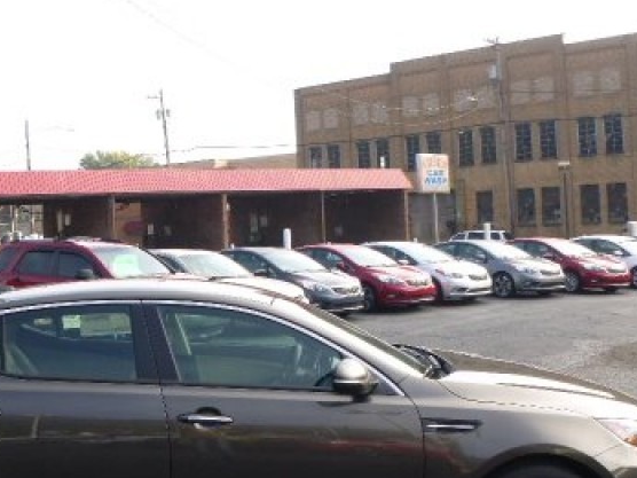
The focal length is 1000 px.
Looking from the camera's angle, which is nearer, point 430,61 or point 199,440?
point 199,440

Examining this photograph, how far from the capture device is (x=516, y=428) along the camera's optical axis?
4.64 m

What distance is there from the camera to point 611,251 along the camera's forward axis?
27.9 meters

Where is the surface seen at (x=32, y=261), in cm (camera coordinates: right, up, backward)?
(-419, -34, -1433)

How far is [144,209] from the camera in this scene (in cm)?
4212

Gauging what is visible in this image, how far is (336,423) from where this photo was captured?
4.51 metres

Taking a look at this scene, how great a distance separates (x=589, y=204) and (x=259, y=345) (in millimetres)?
53294

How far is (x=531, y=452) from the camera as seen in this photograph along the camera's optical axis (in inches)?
182

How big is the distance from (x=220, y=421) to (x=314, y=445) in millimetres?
430

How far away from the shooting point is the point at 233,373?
4606 mm

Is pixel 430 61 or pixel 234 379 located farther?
pixel 430 61

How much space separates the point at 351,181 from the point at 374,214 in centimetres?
388

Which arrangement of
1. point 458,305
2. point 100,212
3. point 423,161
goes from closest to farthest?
point 458,305 < point 100,212 < point 423,161

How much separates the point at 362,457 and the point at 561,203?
53.4 meters

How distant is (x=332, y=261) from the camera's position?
2189 centimetres

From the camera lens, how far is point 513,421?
15.3ft

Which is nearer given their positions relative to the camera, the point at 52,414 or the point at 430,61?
the point at 52,414

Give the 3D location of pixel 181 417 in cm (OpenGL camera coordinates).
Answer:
(-61, -79, -442)

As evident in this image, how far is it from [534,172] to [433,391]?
178 feet

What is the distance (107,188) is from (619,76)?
105 feet

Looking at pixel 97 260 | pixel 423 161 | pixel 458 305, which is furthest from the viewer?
pixel 423 161

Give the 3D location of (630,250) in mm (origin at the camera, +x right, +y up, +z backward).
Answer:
(8274, -291, -27571)

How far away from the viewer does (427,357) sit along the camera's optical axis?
546 cm
